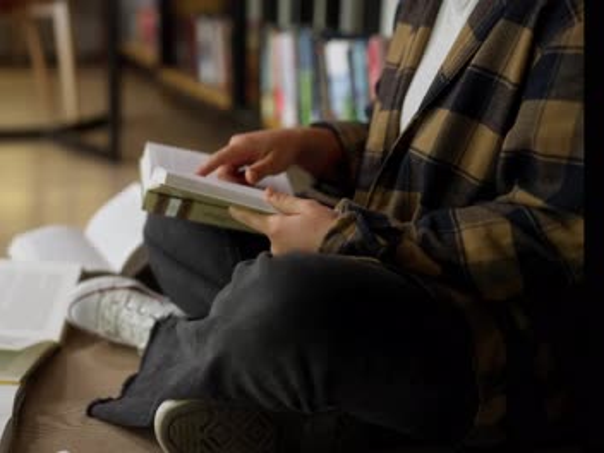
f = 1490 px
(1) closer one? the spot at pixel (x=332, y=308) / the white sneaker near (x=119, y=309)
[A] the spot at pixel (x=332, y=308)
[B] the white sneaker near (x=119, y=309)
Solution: [A] the spot at pixel (x=332, y=308)
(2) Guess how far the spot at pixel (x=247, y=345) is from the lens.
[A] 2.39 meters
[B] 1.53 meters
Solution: [B] 1.53 meters
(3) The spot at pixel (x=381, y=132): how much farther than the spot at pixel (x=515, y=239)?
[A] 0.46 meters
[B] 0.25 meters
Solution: [B] 0.25 meters
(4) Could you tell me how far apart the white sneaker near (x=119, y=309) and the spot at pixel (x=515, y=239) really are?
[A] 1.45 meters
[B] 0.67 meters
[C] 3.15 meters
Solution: [B] 0.67 meters
